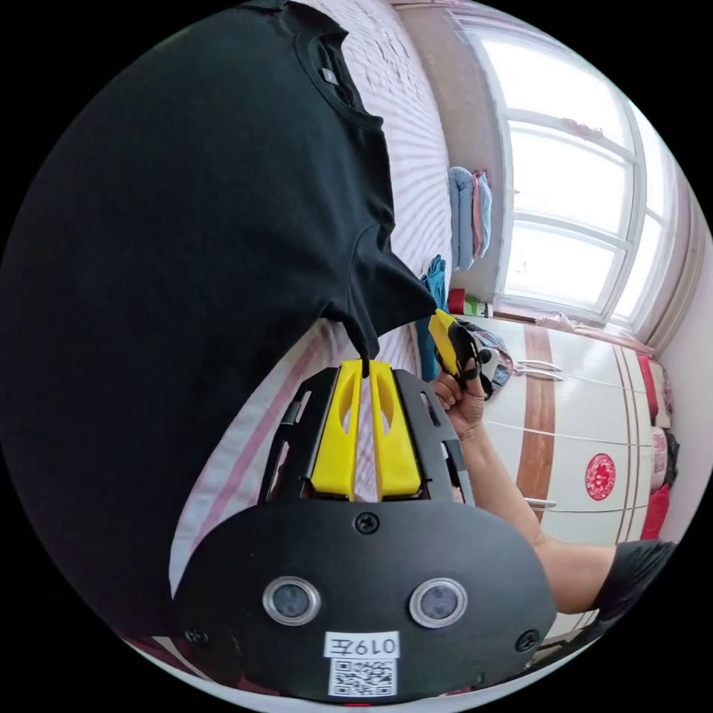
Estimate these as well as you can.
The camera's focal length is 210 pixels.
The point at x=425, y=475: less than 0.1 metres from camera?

Yes.

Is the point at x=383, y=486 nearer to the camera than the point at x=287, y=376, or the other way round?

The point at x=383, y=486.

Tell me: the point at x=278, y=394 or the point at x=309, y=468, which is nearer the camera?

The point at x=309, y=468.

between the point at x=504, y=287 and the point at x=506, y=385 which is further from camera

The point at x=504, y=287.

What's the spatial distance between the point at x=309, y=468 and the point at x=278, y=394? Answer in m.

0.128 metres.

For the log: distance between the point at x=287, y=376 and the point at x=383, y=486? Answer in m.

0.145 metres.

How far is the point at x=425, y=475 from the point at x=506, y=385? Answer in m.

1.916 metres.

